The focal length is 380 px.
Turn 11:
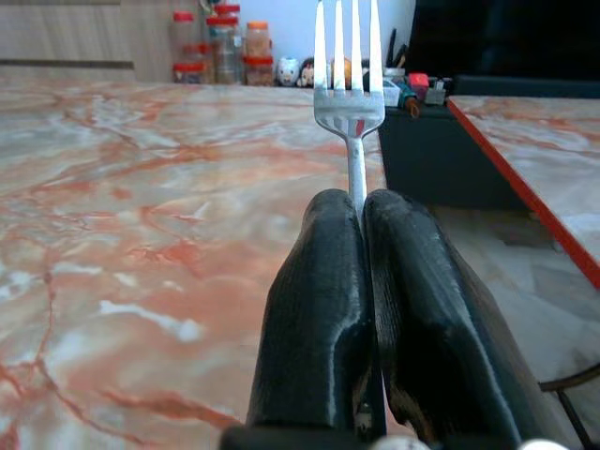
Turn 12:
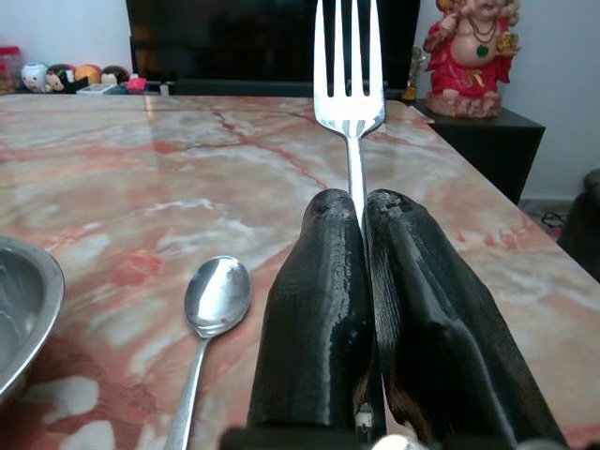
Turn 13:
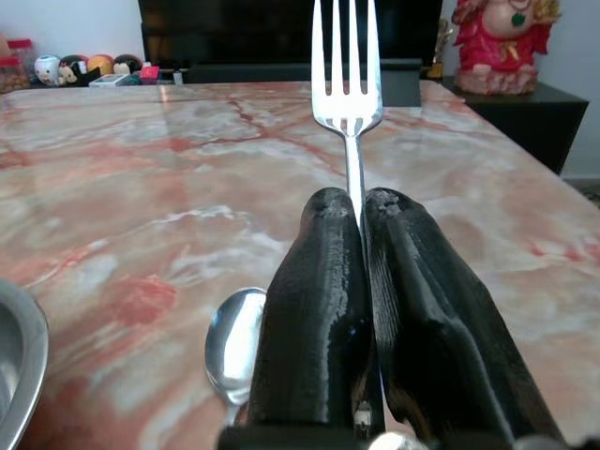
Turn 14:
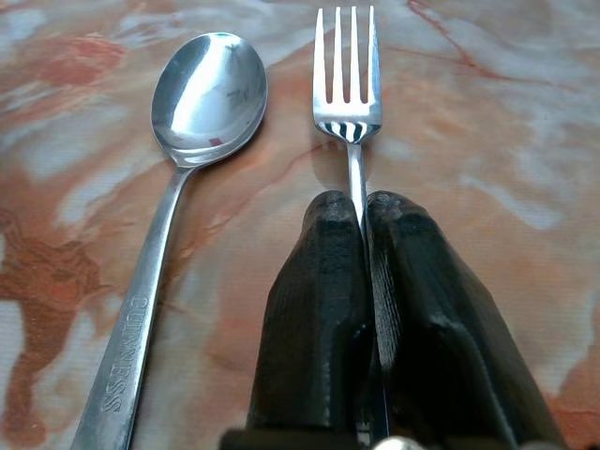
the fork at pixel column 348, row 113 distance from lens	11.9 cm.
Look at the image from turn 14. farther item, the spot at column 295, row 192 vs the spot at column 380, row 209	The spot at column 295, row 192.
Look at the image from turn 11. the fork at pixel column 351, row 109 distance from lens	13.2 cm.
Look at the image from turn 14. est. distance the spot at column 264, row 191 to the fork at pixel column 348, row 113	3.6 cm.
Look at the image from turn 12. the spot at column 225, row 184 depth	38.6 cm.
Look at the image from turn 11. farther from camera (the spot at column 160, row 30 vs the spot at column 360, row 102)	The spot at column 160, row 30.
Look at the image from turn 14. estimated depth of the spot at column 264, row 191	11.7 cm.
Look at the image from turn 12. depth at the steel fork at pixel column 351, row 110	13.1 cm.
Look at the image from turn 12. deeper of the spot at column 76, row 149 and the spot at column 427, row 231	The spot at column 76, row 149.
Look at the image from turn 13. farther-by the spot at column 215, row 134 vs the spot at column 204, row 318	25.8 cm.
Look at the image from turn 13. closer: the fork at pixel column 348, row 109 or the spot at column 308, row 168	The fork at pixel column 348, row 109.
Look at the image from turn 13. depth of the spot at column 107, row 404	16.2 cm.
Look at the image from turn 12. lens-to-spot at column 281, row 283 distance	7.0 cm.
